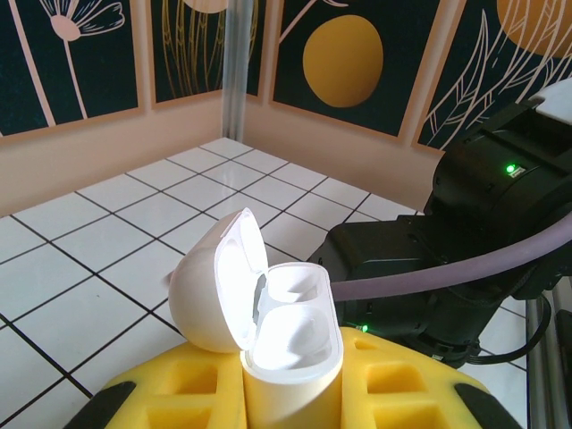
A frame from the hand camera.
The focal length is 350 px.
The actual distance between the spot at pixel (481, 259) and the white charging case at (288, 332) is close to 8.8 centimeters.
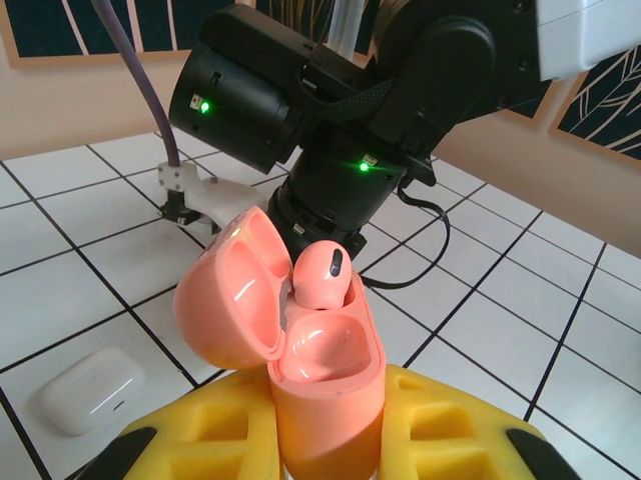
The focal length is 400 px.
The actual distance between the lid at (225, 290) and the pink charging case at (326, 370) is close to 2.6 centimeters.
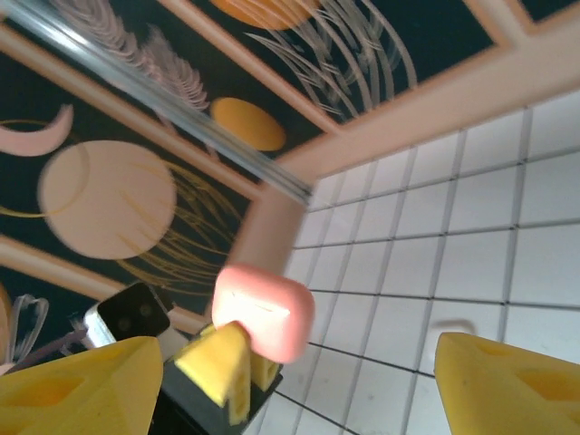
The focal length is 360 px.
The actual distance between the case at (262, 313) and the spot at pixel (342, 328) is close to 45.8 centimeters.
